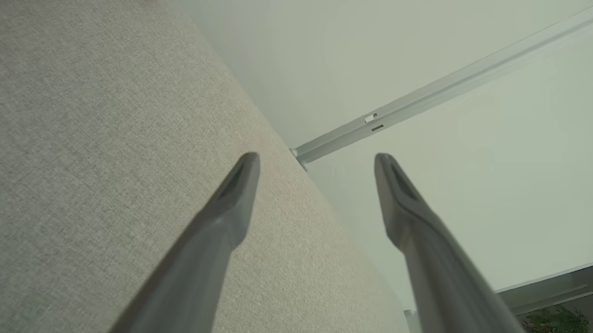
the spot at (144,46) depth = 27.3 cm
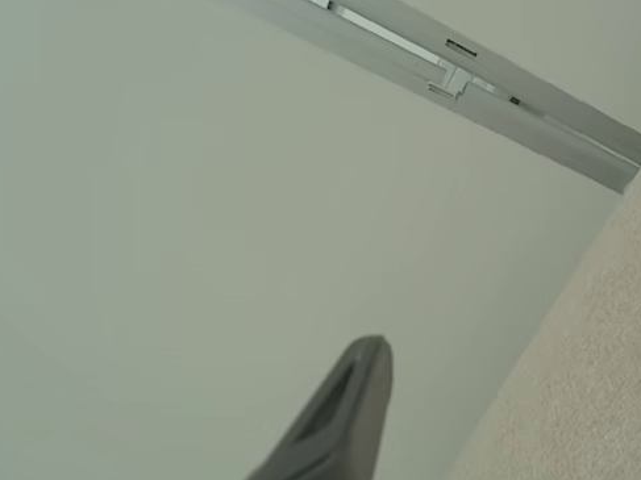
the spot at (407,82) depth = 73.5 cm
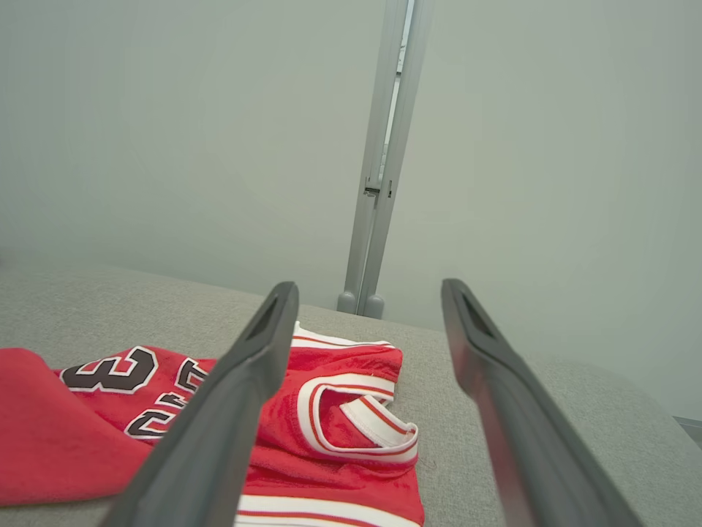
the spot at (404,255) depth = 77.5 cm
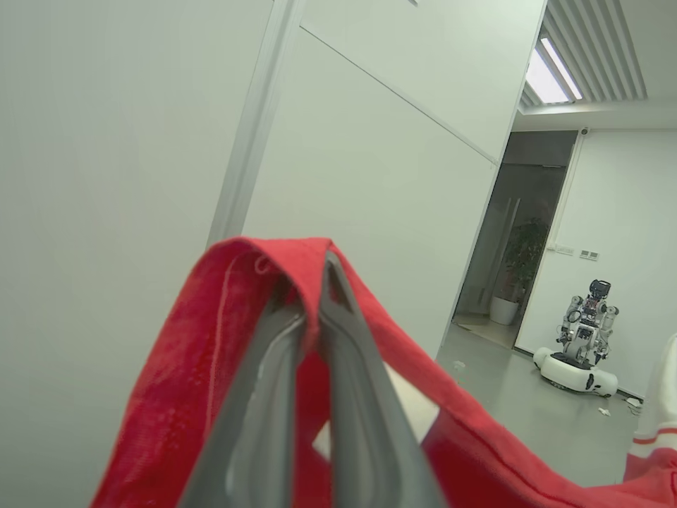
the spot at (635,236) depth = 368.4 cm
